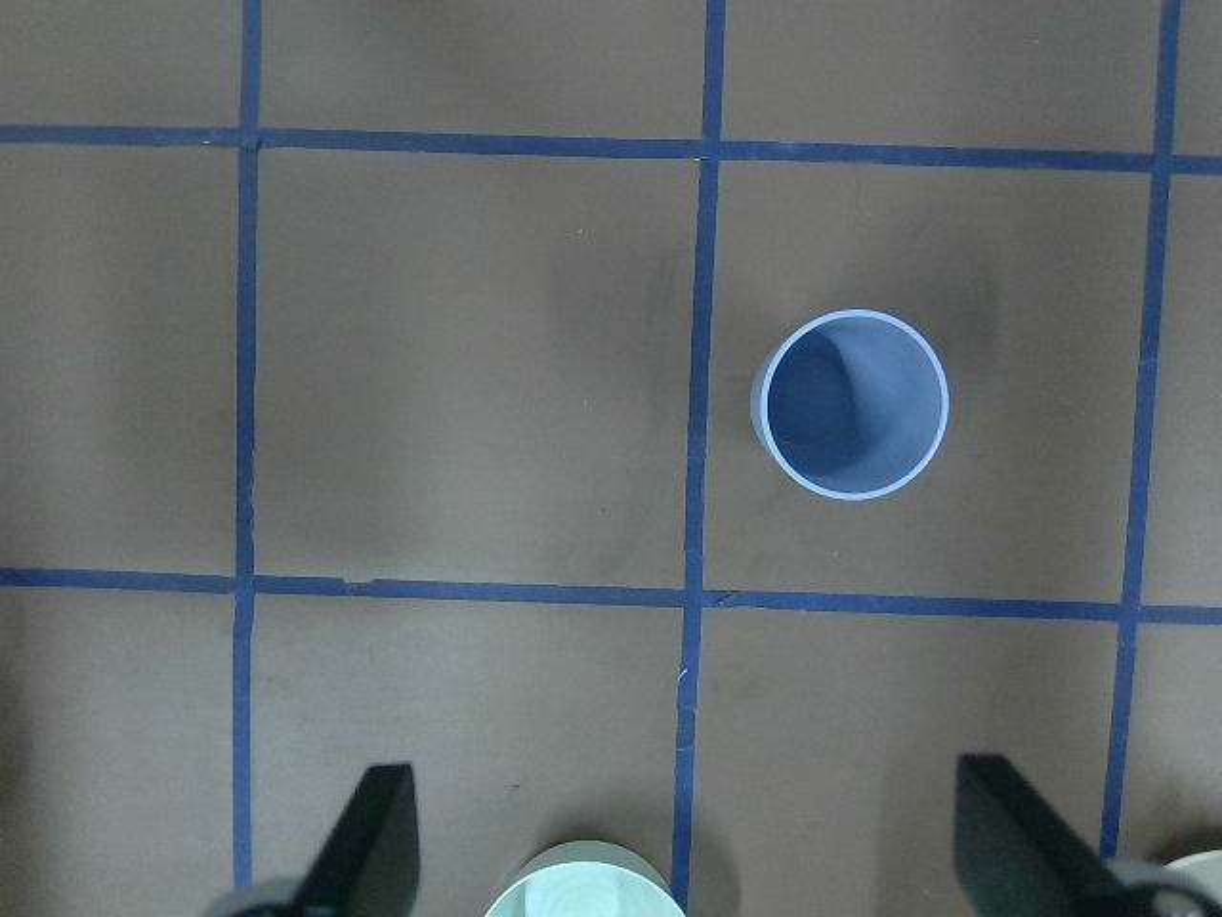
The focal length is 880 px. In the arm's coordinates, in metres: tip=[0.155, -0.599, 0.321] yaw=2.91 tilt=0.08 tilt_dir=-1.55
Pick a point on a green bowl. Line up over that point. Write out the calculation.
Green bowl: pixel (587, 883)
Going straight down, the gripper lands at: (651, 554)
Error right in the image ≈ -0.038 m
Error up in the image ≈ -0.186 m
Image right, in the arm's axes = (cos(yaw), sin(yaw)) = (cos(2.91), sin(2.91)) = (-0.973, 0.230)
Image up, in the arm's axes = (-sin(yaw), cos(yaw)) = (-0.230, -0.973)
Move = error right · image right + error up · image up = -0.038 · (-0.973, 0.230) + (-0.186) · (-0.230, -0.973) = (0.080, 0.172) m
Target = tip + move = (0.155, -0.599) + (0.080, 0.172) = (0.235, -0.427) m
Distance to move = √(0.080² + 0.172²) = 0.190 m
Lined up already (within 0.02 m)? 0.190 ≥ 0.02, so no
